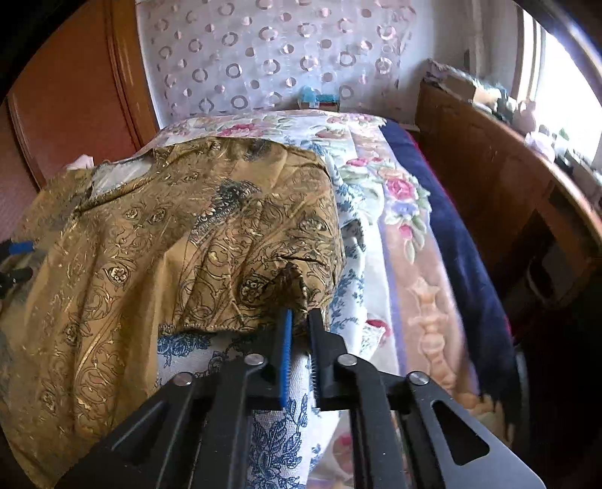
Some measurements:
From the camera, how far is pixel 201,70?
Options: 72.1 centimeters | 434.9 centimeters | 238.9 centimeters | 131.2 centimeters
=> 131.2 centimeters
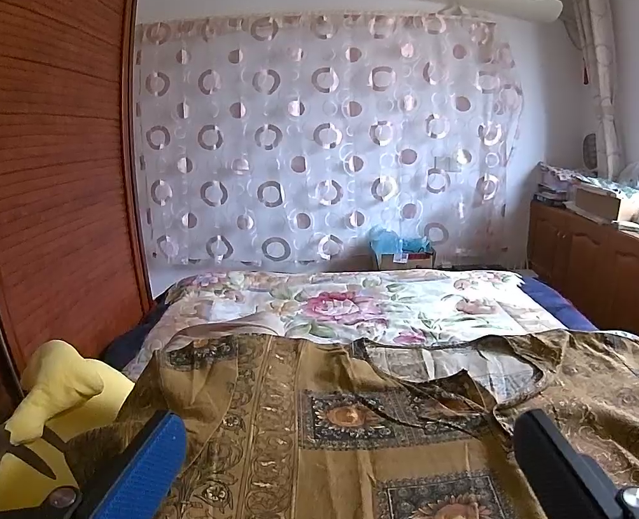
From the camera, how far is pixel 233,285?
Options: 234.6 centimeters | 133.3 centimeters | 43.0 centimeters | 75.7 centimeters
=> 133.3 centimeters
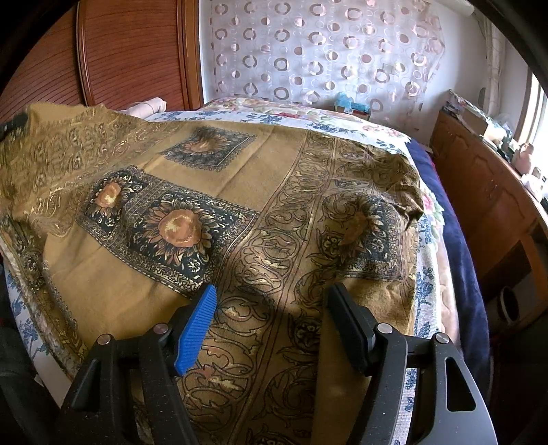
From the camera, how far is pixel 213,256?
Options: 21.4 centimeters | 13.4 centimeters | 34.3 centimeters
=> 13.4 centimeters
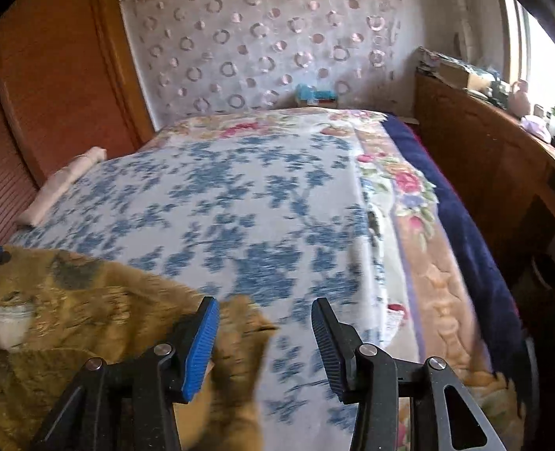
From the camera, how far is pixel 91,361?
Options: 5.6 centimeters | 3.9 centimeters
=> 5.6 centimeters
